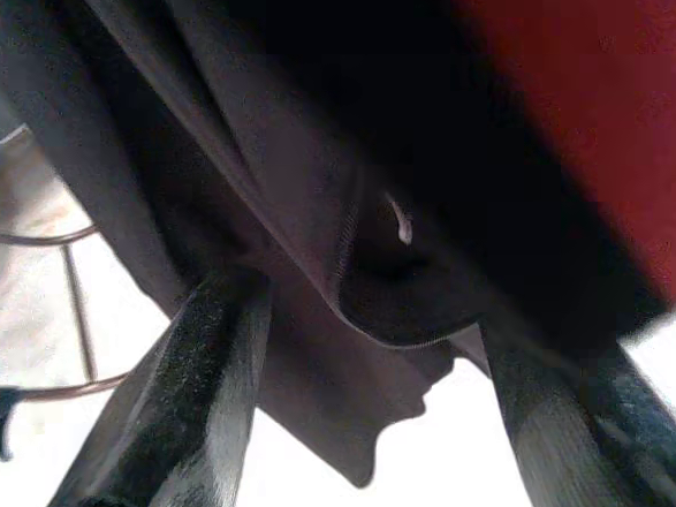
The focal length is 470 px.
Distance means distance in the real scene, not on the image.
(1) dist point 456,490 to point 511,30?
Solution: 651 mm.
(2) Do you think point 166,227 or point 531,30 is closer to the camera?
Solution: Point 531,30.
(3) How distant is point 341,246 from point 531,30?
Solution: 51 mm.
